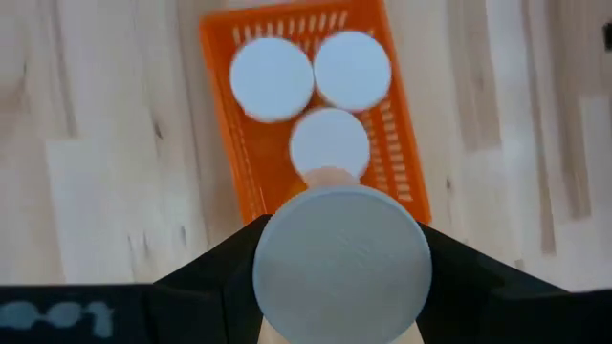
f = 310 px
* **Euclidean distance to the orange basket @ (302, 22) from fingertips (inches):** 5.5
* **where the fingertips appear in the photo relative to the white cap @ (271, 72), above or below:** below
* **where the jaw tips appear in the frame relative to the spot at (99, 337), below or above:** above
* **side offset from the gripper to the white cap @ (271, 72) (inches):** left by 1.2
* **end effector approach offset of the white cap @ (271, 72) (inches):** 3.1
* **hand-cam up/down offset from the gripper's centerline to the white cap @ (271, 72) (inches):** up by 2.0
